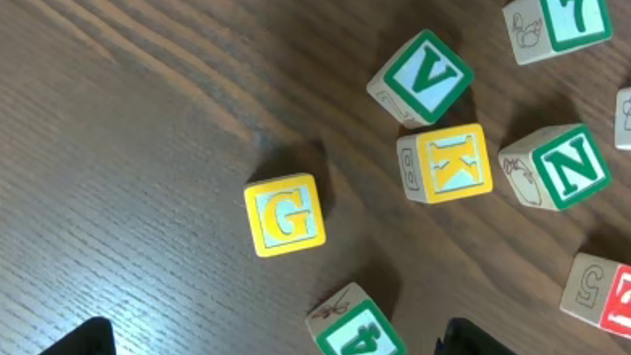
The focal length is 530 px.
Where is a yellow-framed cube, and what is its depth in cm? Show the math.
Pixel: (281, 200)
Opposite edges: (277, 179), (292, 250)
Size in the image = √((292 - 277)² + (250 - 179)²) = 73 px
Real size ≈ 3.0 cm
Distance = focal length · real size / size in the image = 530 · 3.0 / 73 = 21.8 cm
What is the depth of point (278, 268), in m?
0.250
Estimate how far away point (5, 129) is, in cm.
24.2
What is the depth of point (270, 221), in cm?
21.9
